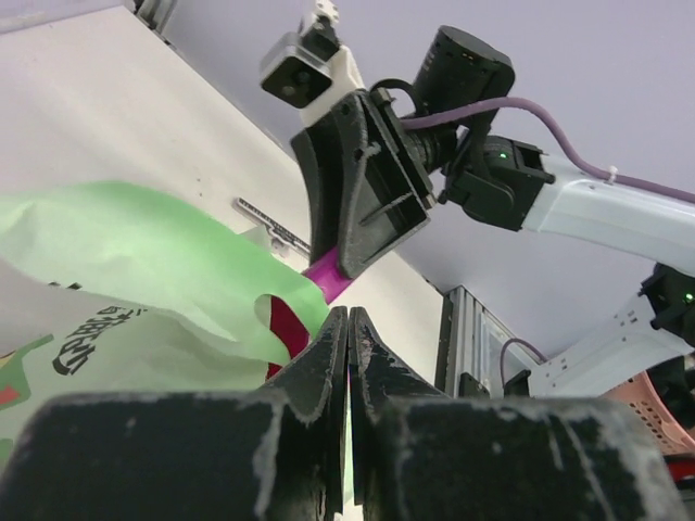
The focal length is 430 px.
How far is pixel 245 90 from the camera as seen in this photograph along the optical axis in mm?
722

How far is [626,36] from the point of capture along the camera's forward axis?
1.849 ft

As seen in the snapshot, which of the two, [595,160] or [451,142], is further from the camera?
[595,160]

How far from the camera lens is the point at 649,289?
0.448m

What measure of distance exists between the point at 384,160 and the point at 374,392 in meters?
0.225

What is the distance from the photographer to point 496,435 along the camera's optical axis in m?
0.032

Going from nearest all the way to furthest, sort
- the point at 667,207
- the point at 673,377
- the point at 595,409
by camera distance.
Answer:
1. the point at 595,409
2. the point at 667,207
3. the point at 673,377

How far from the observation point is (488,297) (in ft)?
2.933

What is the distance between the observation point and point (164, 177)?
19.79 inches

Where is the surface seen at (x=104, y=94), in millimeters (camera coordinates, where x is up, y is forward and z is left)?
(197, 502, 298)

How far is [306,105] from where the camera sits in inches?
12.63

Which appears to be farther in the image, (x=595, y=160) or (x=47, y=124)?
(x=595, y=160)

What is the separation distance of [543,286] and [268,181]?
573 millimetres

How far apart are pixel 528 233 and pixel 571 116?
0.721 feet

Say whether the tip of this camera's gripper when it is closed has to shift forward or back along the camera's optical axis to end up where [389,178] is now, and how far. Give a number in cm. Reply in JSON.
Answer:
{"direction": "forward", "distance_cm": 13.7}

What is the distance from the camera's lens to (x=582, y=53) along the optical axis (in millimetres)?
586

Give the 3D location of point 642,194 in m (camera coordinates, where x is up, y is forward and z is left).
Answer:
(0.056, 0.363, -0.250)

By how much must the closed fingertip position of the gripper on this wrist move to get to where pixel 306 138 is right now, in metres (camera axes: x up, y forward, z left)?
(0.106, 0.156, 0.032)

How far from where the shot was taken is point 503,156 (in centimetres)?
35.5

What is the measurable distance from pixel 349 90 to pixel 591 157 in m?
0.534

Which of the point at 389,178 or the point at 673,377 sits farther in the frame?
the point at 673,377

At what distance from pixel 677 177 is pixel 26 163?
2.818 feet

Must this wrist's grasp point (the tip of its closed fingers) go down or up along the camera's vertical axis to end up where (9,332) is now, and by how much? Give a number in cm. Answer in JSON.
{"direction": "down", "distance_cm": 3.8}

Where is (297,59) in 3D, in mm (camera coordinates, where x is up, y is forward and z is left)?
(135, 284, 38)

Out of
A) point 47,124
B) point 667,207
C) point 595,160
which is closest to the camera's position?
point 667,207

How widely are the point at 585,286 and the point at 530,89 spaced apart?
408 millimetres

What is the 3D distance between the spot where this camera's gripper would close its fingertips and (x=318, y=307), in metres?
0.049
